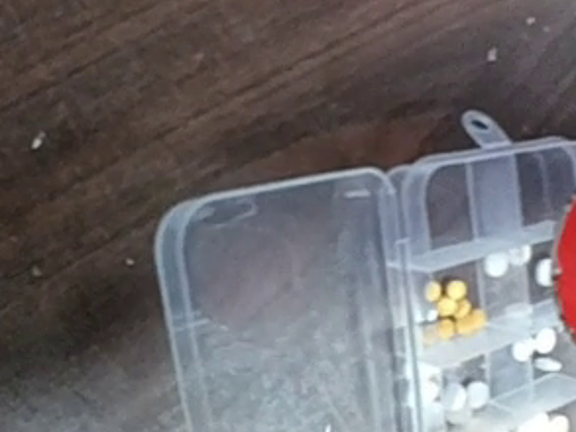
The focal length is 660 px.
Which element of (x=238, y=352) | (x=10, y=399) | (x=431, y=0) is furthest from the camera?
(x=431, y=0)

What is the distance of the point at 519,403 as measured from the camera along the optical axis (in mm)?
187

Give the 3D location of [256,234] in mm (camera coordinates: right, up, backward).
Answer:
(-8, -4, -158)

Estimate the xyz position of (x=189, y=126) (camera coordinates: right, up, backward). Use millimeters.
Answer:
(-23, 21, -151)

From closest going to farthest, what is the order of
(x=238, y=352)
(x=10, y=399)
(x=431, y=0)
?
1. (x=10, y=399)
2. (x=238, y=352)
3. (x=431, y=0)

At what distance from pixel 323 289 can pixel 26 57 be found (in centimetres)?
9.0

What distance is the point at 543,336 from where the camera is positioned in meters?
0.19

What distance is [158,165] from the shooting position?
148 millimetres

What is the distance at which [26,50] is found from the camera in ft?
0.44

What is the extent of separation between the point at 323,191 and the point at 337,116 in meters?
0.02

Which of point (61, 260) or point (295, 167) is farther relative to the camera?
point (295, 167)

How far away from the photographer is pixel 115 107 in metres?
0.14

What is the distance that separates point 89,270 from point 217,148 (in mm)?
41

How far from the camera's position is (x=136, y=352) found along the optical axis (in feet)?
0.48

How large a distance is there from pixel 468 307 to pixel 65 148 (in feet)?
0.38

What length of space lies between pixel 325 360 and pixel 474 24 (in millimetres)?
105

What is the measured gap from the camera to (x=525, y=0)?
0.19m

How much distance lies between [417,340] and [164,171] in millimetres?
78

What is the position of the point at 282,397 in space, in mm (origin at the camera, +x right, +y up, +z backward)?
(-1, -46, -162)

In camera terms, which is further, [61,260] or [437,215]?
[437,215]

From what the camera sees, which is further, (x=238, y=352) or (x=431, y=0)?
(x=431, y=0)

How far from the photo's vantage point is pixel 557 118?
0.654 ft

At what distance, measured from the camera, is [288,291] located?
162 mm
